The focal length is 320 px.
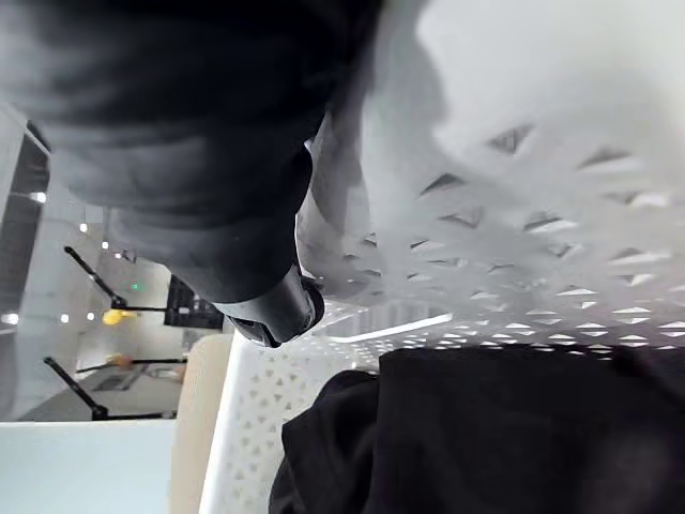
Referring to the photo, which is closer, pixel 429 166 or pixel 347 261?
pixel 429 166

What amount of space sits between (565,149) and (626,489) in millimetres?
91

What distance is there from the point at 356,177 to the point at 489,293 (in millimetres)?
51

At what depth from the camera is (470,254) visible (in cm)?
7.2

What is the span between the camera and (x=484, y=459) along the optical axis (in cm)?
10.2

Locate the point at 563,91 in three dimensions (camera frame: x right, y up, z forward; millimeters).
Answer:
(29, 22, 40)

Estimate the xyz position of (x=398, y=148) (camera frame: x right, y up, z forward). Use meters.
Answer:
(0.010, 0.019, 0.051)

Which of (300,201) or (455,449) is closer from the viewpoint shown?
(300,201)

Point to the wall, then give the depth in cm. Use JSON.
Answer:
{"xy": [535, 214], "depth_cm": 5.7}

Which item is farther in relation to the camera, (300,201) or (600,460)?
(600,460)

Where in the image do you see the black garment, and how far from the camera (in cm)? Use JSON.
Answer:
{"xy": [481, 439], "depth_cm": 10.6}

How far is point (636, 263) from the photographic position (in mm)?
61

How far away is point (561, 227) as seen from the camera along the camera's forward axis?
2.21 inches

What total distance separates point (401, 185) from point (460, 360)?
96 millimetres

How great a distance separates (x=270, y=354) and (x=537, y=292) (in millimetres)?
192

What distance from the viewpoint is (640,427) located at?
0.288 feet

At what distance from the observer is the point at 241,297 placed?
0.224ft

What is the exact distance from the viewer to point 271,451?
0.701ft

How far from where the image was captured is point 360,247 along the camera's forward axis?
82mm
